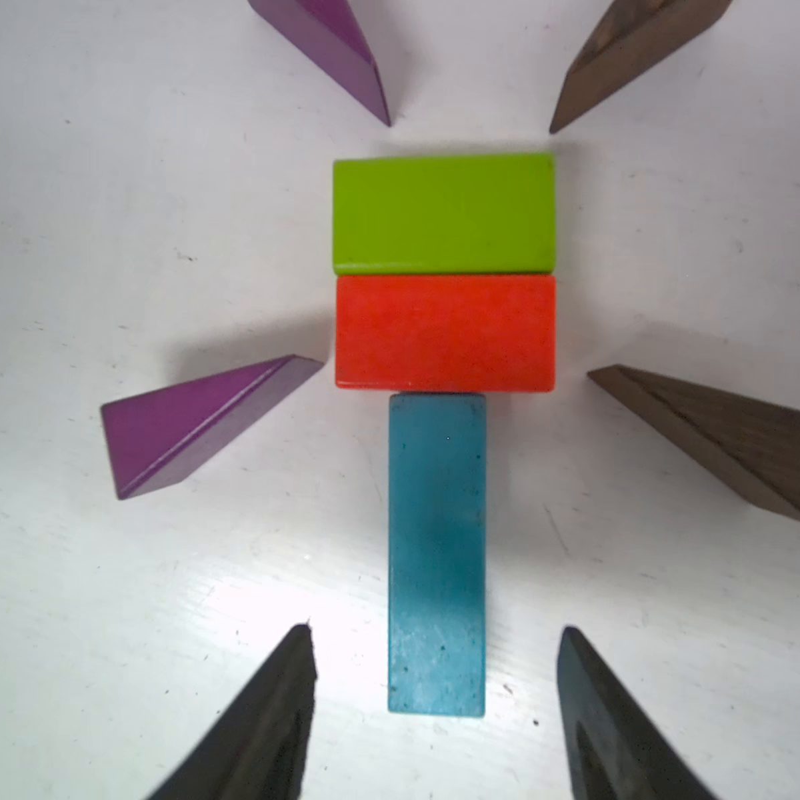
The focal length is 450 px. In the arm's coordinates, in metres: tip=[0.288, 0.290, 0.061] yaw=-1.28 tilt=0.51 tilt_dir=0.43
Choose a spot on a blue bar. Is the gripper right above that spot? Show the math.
Blue bar: at (437, 520)
Spot straight below the gripper: (436, 583)
Offset right in the picture ≈ 0.000 m
Offset up in the picture ≈ 0.018 m
Picture right, in the arm's axes = (cos(yaw), sin(yaw)) = (cos(-1.28), sin(-1.28)) = (0.287, -0.958)
Picture up, in the arm's axes = (-sin(yaw), cos(yaw)) = (0.958, 0.287)
Move = offset right · picture right + offset up · picture up = 0.000 · (0.287, -0.958) + 0.018 · (0.958, 0.287) = (0.017, 0.005) m
Goal = tip + move = (0.288, 0.290) + (0.017, 0.005) = (0.305, 0.295) m
Length of the move = √(0.017² + 0.005²) = 0.018 m
Lined up (within 0.02 m)? 0.018 < 0.02, so yes
